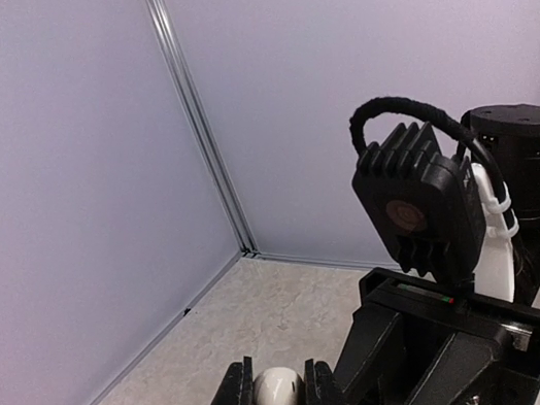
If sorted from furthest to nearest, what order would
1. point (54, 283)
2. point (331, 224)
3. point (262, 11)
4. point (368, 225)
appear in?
point (331, 224)
point (368, 225)
point (262, 11)
point (54, 283)

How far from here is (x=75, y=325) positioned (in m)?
0.591

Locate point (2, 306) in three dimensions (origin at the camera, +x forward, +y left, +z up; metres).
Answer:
(0.481, 0.450, -0.177)

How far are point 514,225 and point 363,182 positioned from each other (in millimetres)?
65

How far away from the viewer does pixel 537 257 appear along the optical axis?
168mm

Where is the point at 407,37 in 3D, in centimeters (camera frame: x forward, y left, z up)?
(50.9, -21.8, 26.1)

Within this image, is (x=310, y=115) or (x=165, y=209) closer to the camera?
(x=310, y=115)

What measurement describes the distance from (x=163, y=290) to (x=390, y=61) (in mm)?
642

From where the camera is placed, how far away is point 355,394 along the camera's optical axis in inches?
4.80

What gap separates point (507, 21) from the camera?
40.8 centimetres

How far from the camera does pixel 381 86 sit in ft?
1.893

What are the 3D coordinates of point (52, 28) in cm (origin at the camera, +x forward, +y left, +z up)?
(54.3, 41.0, 32.4)

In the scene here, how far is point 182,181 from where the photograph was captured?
2.672ft

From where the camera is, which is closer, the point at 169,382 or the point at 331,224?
the point at 169,382

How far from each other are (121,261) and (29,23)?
0.496 m

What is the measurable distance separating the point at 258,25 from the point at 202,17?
0.464ft

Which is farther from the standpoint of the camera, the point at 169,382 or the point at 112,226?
the point at 112,226

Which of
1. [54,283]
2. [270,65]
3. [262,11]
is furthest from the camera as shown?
[270,65]

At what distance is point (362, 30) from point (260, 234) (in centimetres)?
56.9

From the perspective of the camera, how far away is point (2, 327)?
0.476 meters

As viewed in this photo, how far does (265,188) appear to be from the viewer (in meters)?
0.843

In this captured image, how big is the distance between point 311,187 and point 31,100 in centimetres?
58.1

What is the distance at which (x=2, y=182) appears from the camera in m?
0.492
